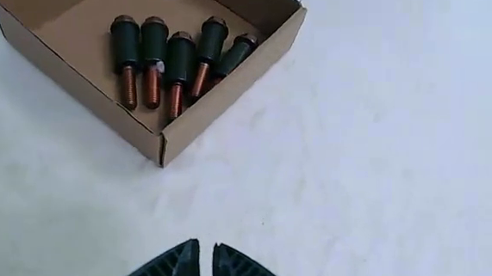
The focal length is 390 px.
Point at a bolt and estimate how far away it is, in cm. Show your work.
Location: (125, 28)
Edge pixels: (115, 62), (139, 62)
Span in pixels = 139 − 115 = 24 px
Physical span ≈ 1.7 cm
Depth = focal length × physical span / span in pixels = 390 × 1.7 / 24 = 27.6 cm
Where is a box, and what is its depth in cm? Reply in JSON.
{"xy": [56, 24], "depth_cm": 29.4}
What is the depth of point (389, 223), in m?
0.266
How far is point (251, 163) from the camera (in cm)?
27.0
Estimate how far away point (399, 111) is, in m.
0.310
